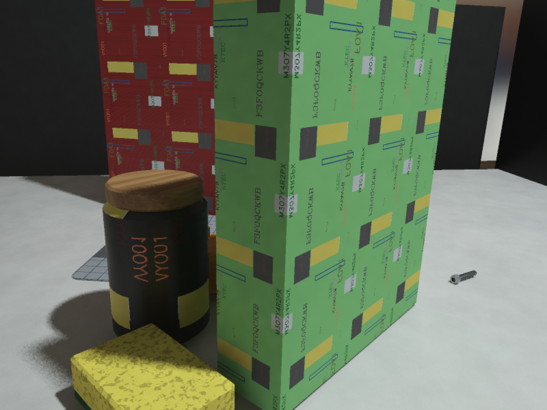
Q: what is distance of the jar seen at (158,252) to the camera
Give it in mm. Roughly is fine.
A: Approx. 333 millimeters.
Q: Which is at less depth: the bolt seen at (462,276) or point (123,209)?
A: Point (123,209).
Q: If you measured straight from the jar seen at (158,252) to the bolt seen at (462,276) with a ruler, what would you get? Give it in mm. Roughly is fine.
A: Approx. 328 millimeters.
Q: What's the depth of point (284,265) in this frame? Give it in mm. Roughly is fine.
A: Approx. 259 millimeters.
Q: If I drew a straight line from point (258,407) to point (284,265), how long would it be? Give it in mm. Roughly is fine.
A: Approx. 111 millimeters.
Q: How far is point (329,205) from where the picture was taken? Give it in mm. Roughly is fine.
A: Approx. 280 millimeters.
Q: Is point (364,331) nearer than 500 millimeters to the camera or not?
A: Yes.
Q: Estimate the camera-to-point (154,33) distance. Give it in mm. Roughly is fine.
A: Approx. 617 millimeters.
